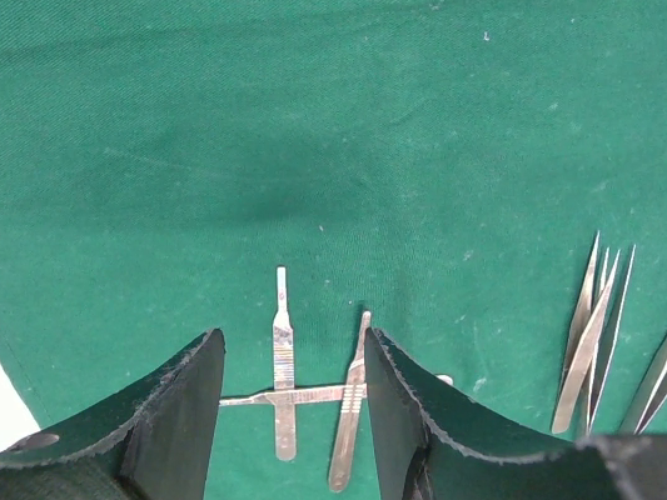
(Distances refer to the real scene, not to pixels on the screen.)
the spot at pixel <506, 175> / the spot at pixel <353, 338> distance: 10.0 centimeters
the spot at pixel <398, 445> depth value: 9.2 centimeters
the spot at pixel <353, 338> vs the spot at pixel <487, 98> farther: The spot at pixel <353, 338>
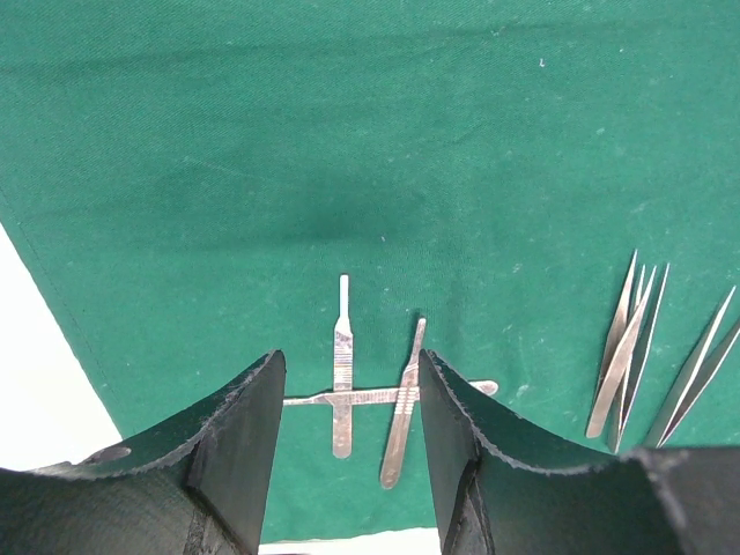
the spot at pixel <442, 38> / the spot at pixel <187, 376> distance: 19.6 centimeters
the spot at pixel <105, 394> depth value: 23.2 centimeters
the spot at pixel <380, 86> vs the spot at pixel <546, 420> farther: The spot at pixel <546, 420>
